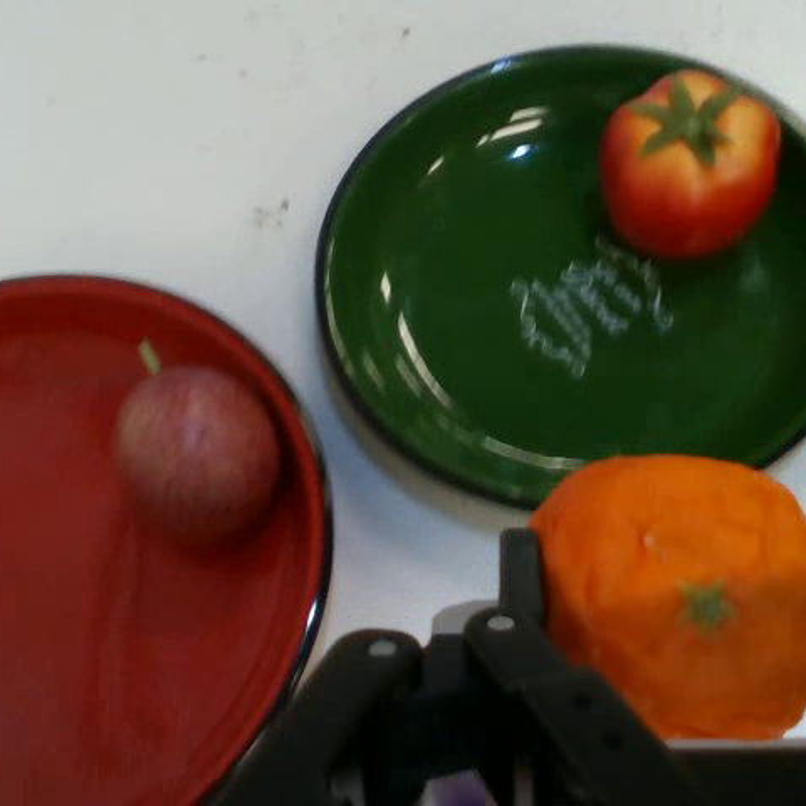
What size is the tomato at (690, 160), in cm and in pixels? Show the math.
Physical size ≈ 7.3 cm
Opposite edges: (690, 71), (690, 256)
Size in pixels = 256 - 71 = 185 px
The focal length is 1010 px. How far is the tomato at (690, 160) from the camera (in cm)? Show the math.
Distance = focal length * physical size / size in pixels = 1010 * 7.3 / 185 = 39.9 cm
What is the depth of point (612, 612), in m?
0.156
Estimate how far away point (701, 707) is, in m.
0.154
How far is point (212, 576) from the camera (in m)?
0.399
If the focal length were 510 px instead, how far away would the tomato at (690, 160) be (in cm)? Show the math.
Distance = focal length * physical size / size in pixels = 510 * 7.3 / 185 = 20.1 cm
